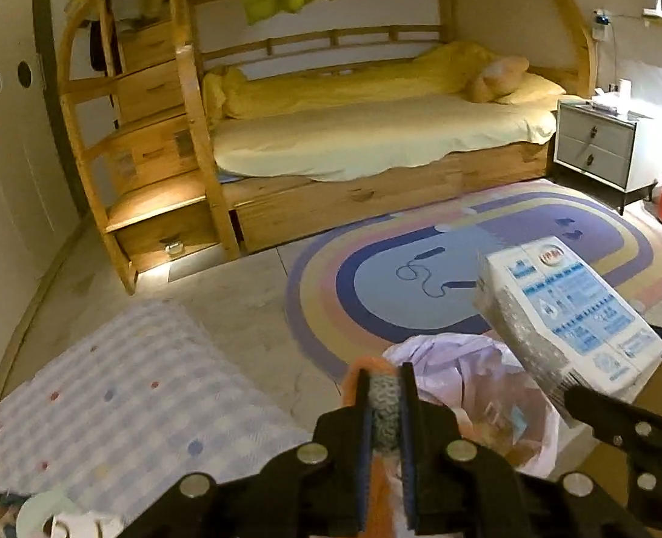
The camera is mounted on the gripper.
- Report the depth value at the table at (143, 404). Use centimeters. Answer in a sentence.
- The table at (143, 404) has a depth from the camera of 30.5 cm.
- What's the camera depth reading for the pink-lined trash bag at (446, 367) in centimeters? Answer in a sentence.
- The camera's distance to the pink-lined trash bag at (446, 367) comes out to 52.3 cm.
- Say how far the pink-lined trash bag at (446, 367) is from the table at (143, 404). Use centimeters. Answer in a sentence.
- The direct distance between the pink-lined trash bag at (446, 367) and the table at (143, 404) works out to 41.4 cm.
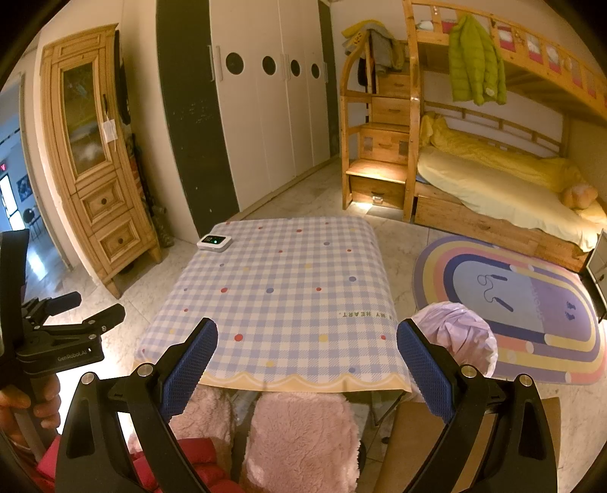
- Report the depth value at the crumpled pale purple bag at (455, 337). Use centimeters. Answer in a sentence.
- The crumpled pale purple bag at (455, 337) has a depth from the camera of 54.1 cm.
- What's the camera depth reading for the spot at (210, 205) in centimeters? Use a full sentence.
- The camera's distance to the spot at (210, 205) comes out to 132.7 cm.
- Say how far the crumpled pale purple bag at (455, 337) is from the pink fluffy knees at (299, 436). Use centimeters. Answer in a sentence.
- The direct distance between the crumpled pale purple bag at (455, 337) and the pink fluffy knees at (299, 436) works out to 53.3 cm.
